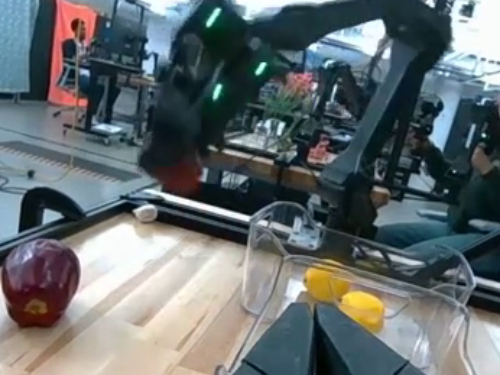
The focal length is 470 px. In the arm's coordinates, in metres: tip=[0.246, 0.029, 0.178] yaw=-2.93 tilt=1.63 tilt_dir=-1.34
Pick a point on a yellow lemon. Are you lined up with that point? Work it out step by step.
Yellow lemon: pixel (361, 306)
Spot straight below the gripper: below the picture
Gap right in the picture ≈ 0.124 m
Gap up in the picture ≈ 0.401 m
Picture right, in the arm's axes = (cos(yaw), sin(yaw)) = (cos(-2.93), sin(-2.93)) = (-0.978, -0.210)
Picture up, in the arm's axes = (-sin(yaw), cos(yaw)) = (0.210, -0.978)
Move = gap right × picture right + gap up × picture up = 0.124 × (-0.978, -0.210) + 0.401 × (0.210, -0.978) = (-0.037, -0.418) m
New position = tip + move = (0.246, 0.029) + (-0.037, -0.418) = (0.209, -0.389) m
Length of the move = √((-0.037)² + (-0.418)²) = 0.420 m
Lined up (within 0.02 m)? 0.420 ≥ 0.02, so no
